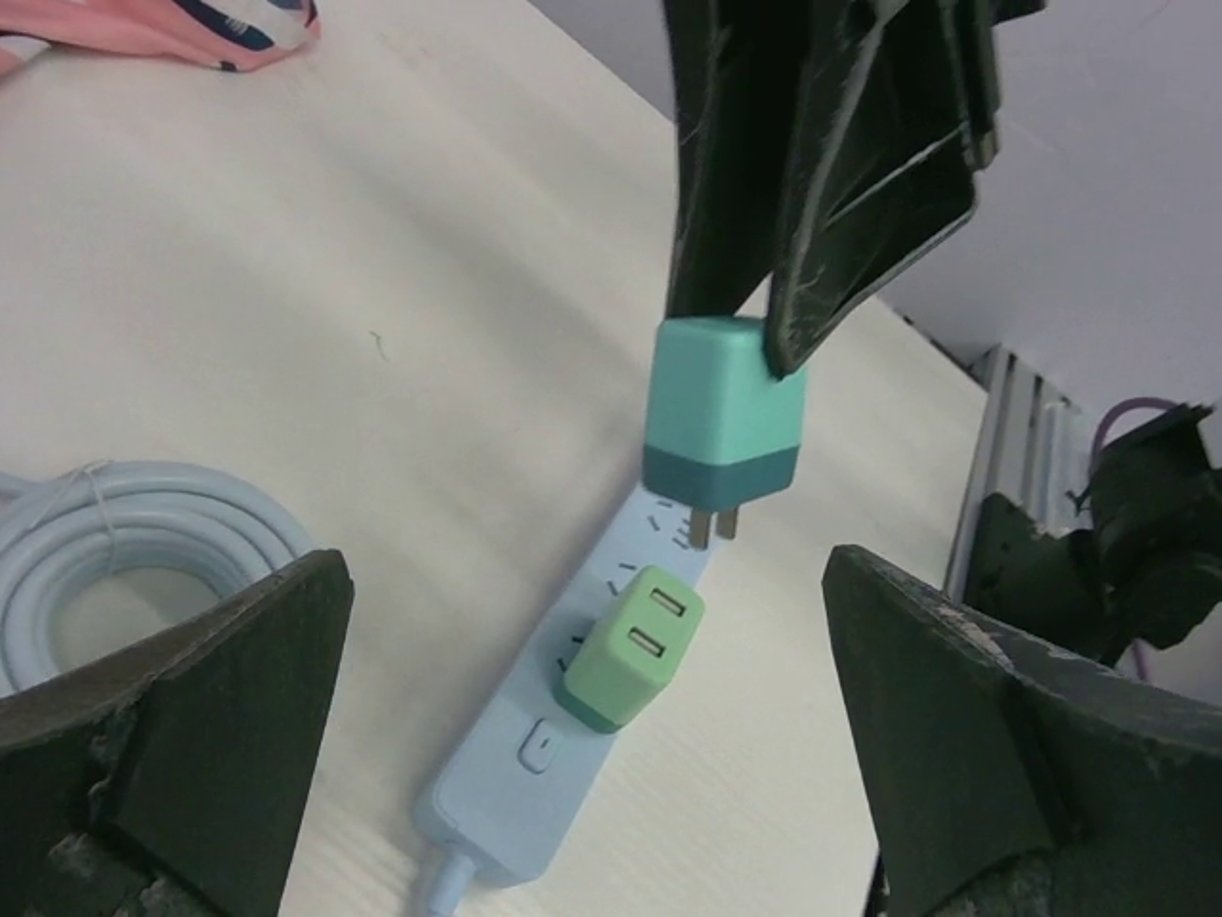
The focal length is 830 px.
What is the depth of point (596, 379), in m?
0.427
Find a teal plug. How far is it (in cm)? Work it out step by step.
Position in the image: (722, 409)
Edges: (715, 514), (735, 318)
Apparent span = sqrt((735 - 715)^2 + (514 - 318)^2) = 197 px
Physical span: about 4.8 cm
Depth = focal length * physical span / apparent span = 830 * 4.8 / 197 = 20.2 cm
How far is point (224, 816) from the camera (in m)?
0.098
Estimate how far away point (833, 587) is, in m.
0.145
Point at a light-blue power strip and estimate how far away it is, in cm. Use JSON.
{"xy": [497, 807], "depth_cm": 25.5}
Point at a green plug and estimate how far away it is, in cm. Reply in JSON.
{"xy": [621, 673], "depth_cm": 25.4}
